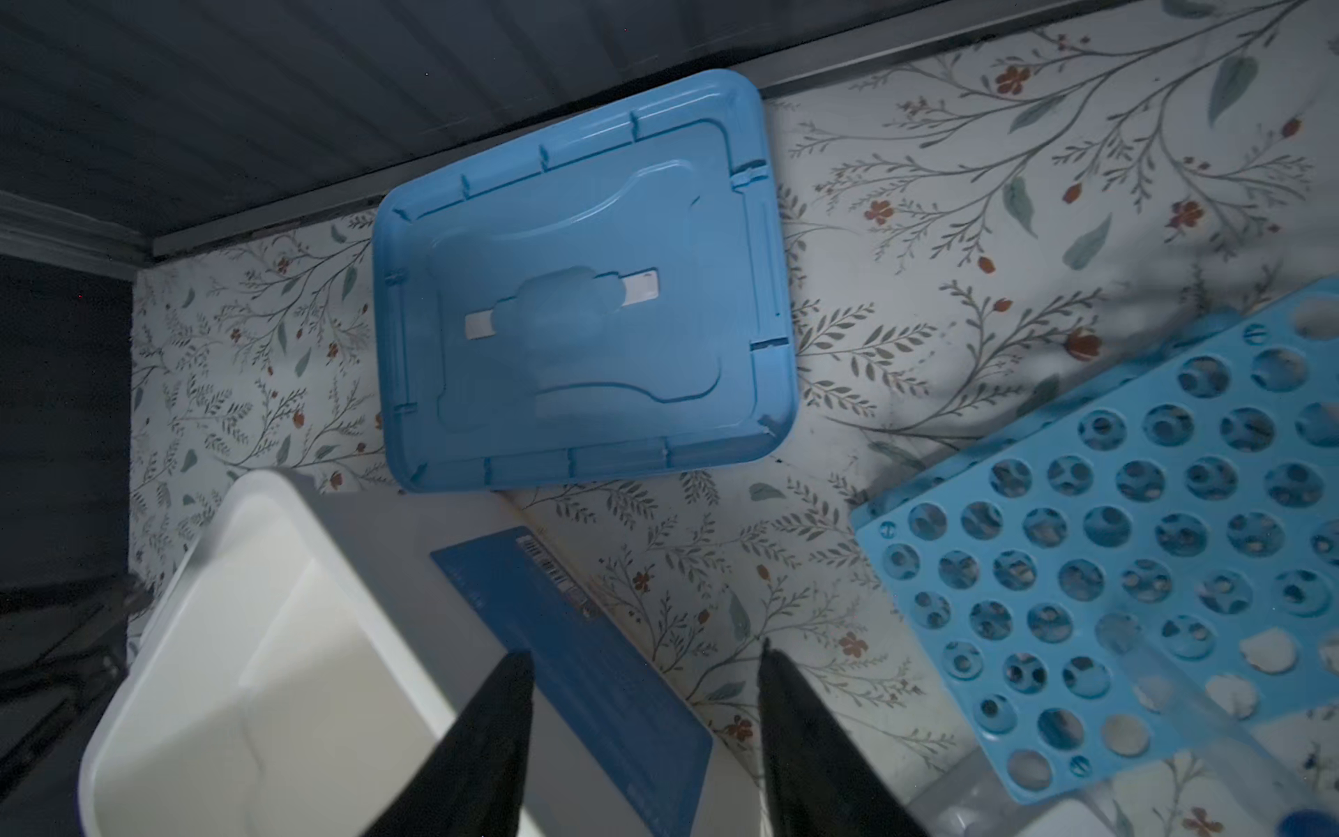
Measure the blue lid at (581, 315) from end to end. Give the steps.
Real size ≈ 25.0 cm
Edges: (560, 124), (599, 478)
Size in pixels = sqrt((599 - 560)^2 + (478 - 124)^2) = 356 px
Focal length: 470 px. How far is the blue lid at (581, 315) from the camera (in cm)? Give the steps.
Depth = focal length * real size / size in pixels = 470 * 25.0 / 356 = 33.0 cm
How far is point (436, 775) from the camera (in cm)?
6.3
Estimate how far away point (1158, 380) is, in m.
0.198
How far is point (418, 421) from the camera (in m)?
0.400
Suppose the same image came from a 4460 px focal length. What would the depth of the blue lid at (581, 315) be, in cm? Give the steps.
Depth = focal length * real size / size in pixels = 4460 * 25.0 / 356 = 313.2 cm
